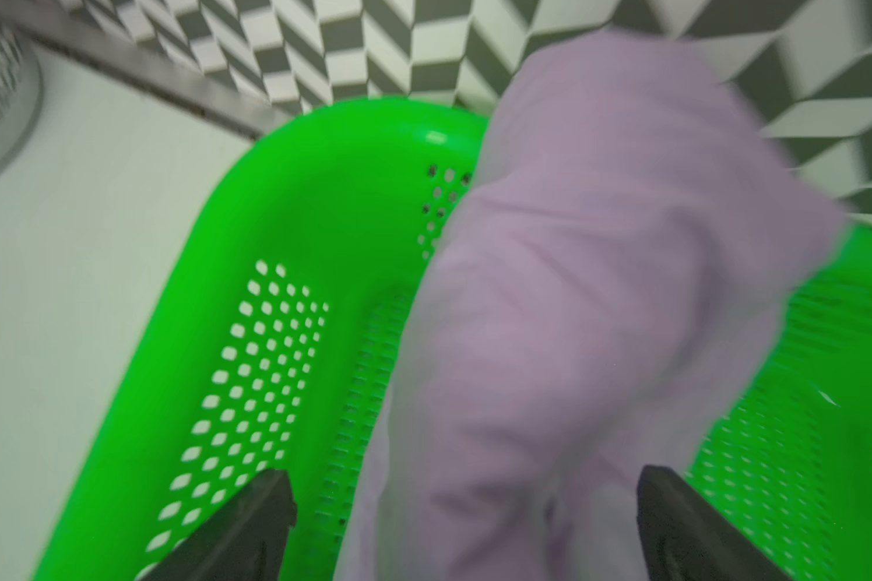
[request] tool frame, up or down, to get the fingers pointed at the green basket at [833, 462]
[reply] down
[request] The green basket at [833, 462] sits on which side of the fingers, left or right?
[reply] right
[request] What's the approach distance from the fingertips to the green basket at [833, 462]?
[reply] 3.7 inches
